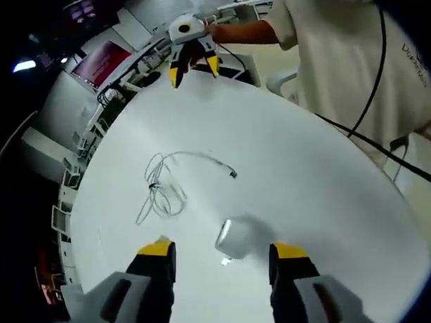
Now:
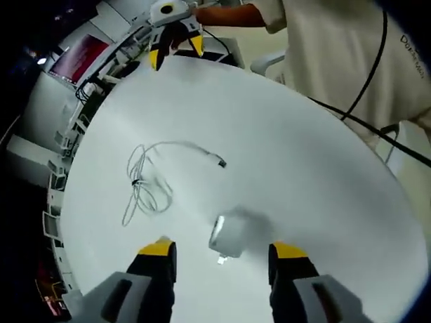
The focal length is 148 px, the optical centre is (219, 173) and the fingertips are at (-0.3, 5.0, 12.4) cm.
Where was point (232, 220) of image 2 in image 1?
[239, 225]
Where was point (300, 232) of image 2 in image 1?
[303, 237]
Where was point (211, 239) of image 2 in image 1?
[218, 240]
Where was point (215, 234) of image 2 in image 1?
[222, 237]
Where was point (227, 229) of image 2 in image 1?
[233, 232]
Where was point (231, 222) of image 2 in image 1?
[237, 226]
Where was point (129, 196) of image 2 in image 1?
[145, 198]
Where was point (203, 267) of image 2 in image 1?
[207, 267]
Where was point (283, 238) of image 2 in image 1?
[286, 241]
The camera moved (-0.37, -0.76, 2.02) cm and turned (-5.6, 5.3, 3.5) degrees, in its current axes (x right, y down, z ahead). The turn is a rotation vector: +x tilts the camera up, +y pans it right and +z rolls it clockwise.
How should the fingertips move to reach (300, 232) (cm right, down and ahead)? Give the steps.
In image 1: (303, 237)
Lens distortion: too large to triangulate
Depth by eye ≈ 13.8 cm
Right of the camera ≈ 9.0 cm
Down from the camera ≈ 6.6 cm
From the fingertips = (right, down, depth) − fingertips = (9.0, 6.6, 13.8) − (-0.3, 5.0, 12.4) = (9.3, 1.6, 1.4) cm
Is that point where the fingertips would close? no
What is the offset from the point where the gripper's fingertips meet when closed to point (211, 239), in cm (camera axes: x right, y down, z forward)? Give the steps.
In image 1: (218, 240)
Lens distortion: small
Corrected for the turn = (218, 240) rotated by (5.6, -5.3, -3.5) degrees = (208, 224)
Shift in y = 224 − 239 = -15 px
Pixels from centre = 224 − 173 = 51 px
Depth = (focal length × move down − pixels from centre × move ahead) / shift = (148 × (-0.76) − 51 × 2.02) / (-15) = (-112.48 − 103.02) / (-15) = -215.5 / (-15) = 14.4 cm
Right of the camera ≈ -0.8 cm
Down from the camera ≈ 6.8 cm
From the fingertips = (right, down, depth) − fingertips = (-0.8, 6.8, 14.4) − (-0.3, 5.0, 12.4) = (-0.5, 1.8, 2.0) cm
Is that point where the fingertips would close? no
